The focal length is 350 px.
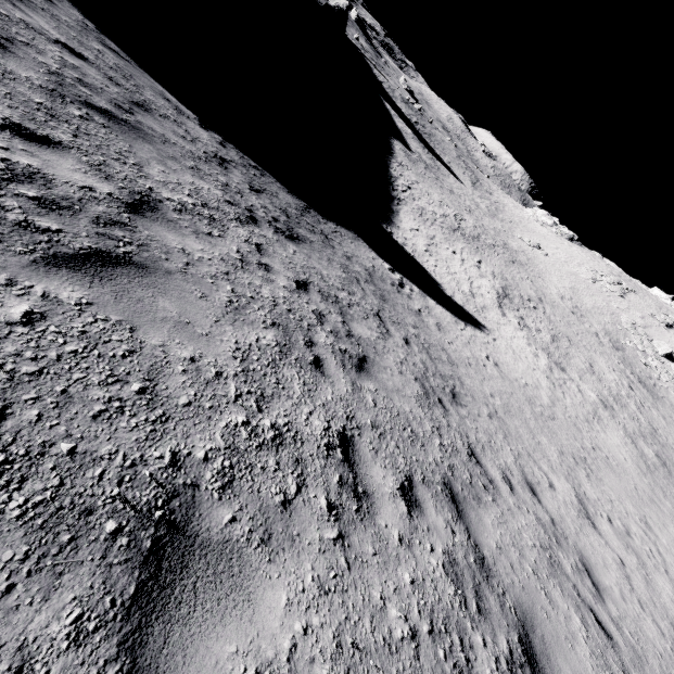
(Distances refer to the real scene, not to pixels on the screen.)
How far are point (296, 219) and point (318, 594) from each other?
32.3 feet

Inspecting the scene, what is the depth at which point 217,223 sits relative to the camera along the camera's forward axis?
233 inches

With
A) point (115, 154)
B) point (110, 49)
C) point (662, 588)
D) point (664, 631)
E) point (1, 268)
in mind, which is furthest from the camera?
point (662, 588)

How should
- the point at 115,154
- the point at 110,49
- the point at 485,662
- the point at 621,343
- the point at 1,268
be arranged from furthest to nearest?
the point at 621,343 → the point at 110,49 → the point at 115,154 → the point at 485,662 → the point at 1,268

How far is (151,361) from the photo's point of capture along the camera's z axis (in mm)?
2806

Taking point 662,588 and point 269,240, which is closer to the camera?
point 269,240

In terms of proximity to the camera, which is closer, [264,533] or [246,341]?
[264,533]

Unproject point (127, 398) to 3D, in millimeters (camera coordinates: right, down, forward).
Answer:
(-1463, 432, 2436)

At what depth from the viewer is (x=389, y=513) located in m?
3.64

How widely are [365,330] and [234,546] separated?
580 centimetres

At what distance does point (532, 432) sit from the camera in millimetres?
11793

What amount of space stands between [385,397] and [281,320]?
218 centimetres

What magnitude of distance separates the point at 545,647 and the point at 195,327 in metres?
5.22

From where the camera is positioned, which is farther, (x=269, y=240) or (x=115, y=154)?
(x=269, y=240)

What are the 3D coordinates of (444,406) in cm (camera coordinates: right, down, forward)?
(246, 158, 789)

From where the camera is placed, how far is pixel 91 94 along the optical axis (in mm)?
5656

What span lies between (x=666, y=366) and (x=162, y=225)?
54926 mm

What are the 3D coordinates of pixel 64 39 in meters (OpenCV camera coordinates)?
(-4.93, -5.39, 6.34)

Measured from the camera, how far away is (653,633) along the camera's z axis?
6.37m

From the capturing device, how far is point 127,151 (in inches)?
207

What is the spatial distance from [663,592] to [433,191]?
36.6 m

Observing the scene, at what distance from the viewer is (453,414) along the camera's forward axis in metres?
7.95

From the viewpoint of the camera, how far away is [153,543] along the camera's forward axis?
6.42ft
